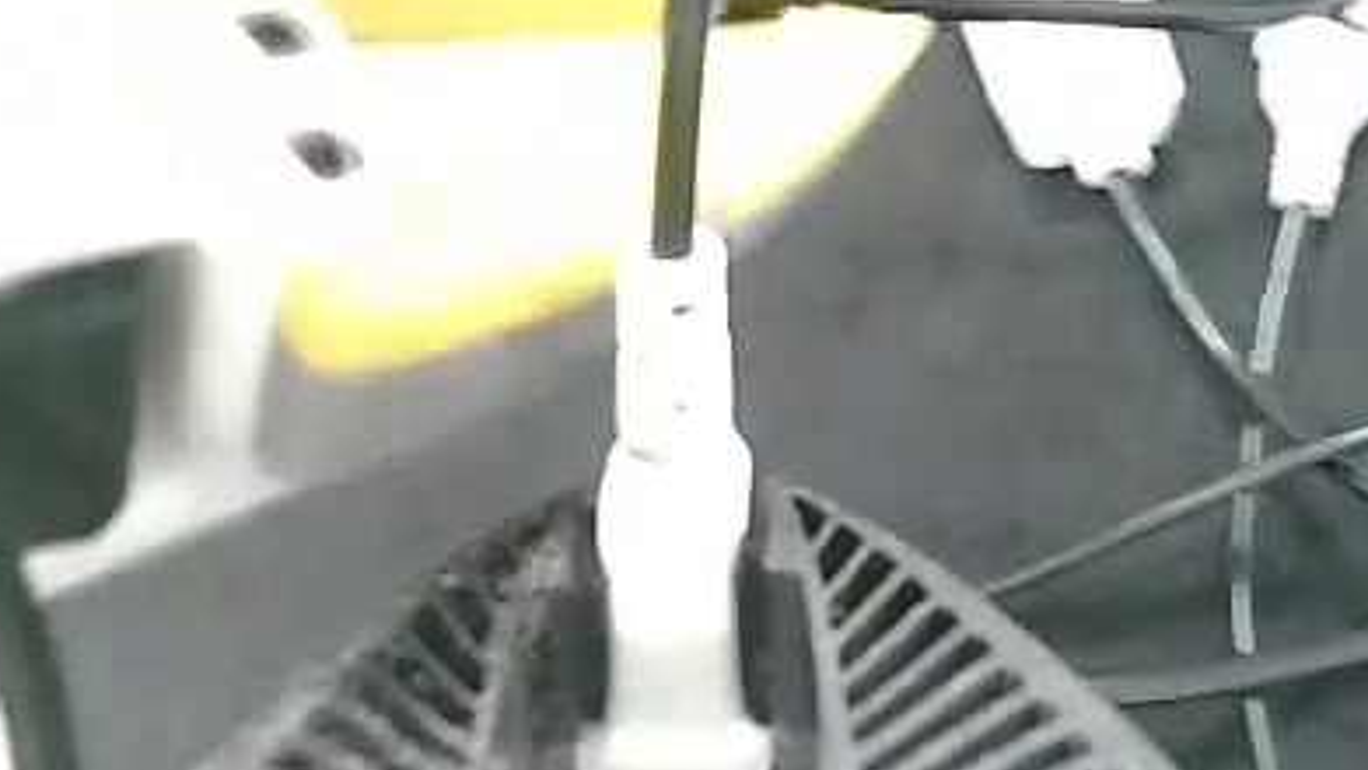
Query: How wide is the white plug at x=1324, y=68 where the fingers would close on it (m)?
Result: The white plug at x=1324, y=68: about 0.020 metres.
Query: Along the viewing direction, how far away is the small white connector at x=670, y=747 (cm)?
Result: I'd estimate 11.6 centimetres.
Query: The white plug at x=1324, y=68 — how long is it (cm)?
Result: Roughly 3.4 centimetres at its longest.
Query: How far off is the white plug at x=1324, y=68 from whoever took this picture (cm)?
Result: That's 29.0 centimetres.
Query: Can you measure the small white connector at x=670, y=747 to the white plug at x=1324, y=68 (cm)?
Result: Close to 21.8 centimetres.
